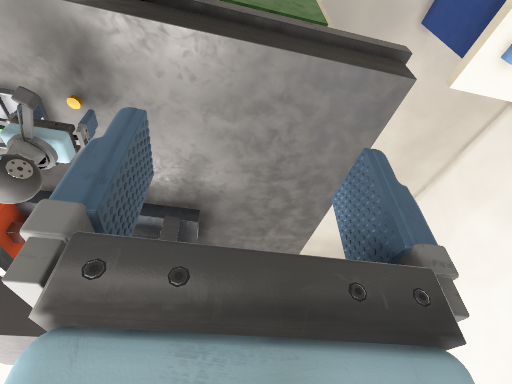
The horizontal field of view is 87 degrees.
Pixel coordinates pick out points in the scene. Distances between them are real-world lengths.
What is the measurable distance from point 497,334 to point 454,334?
2035 millimetres

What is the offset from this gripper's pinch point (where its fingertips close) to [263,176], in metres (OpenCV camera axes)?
(0.022, -0.028, 0.616)

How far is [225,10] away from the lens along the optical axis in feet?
1.706

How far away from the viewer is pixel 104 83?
0.547 meters

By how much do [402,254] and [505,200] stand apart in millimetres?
1975

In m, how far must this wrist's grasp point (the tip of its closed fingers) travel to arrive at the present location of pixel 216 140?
0.543

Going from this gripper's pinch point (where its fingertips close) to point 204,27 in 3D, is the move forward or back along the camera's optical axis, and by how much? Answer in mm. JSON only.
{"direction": "forward", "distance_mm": 355}

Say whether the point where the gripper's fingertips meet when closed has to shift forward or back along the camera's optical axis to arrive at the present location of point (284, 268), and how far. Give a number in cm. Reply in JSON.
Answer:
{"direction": "back", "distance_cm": 6.3}

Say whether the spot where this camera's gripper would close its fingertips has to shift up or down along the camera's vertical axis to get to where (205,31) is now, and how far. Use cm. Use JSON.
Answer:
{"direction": "up", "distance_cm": 26.7}

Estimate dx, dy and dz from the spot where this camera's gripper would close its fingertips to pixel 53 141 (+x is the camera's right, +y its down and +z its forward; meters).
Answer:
(-0.340, -0.070, 0.326)

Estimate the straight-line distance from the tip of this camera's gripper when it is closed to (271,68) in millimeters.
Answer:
453

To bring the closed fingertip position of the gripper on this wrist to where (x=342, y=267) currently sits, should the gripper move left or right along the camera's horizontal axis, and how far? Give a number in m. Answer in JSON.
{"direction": "right", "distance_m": 0.024}

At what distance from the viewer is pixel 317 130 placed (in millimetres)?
632

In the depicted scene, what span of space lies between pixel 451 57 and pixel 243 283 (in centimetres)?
179.5

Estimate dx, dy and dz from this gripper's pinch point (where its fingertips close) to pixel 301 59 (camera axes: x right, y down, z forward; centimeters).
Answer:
(8.7, -23.4, 38.0)

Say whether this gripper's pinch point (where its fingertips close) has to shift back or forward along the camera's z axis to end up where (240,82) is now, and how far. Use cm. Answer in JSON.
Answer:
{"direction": "forward", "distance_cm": 41.4}

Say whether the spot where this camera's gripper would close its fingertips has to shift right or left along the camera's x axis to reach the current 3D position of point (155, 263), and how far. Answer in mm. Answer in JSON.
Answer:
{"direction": "left", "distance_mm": 22}

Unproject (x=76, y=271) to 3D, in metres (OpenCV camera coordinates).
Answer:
(-0.038, 0.017, 0.057)

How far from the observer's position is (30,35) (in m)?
0.480

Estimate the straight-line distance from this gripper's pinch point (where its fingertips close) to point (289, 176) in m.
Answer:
0.624
